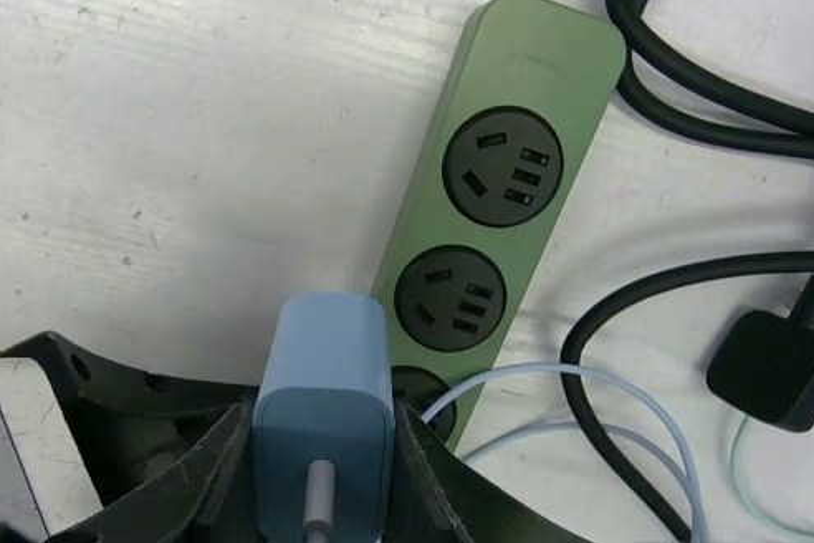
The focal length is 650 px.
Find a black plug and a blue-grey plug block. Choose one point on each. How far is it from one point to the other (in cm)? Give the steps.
Black plug: at (776, 368), depth ≈ 22.1 cm
Blue-grey plug block: at (325, 401), depth ≈ 12.5 cm
Offset across the image ≈ 15.5 cm
Depth offset = 22.1 - 12.5 = 9.6 cm
Distance = √(offset across the image² + depth offset²) = √(15.5² + 9.6²) = 18.2 cm
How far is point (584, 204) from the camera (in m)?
0.230
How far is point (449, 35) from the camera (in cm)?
21.5
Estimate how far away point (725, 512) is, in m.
0.267
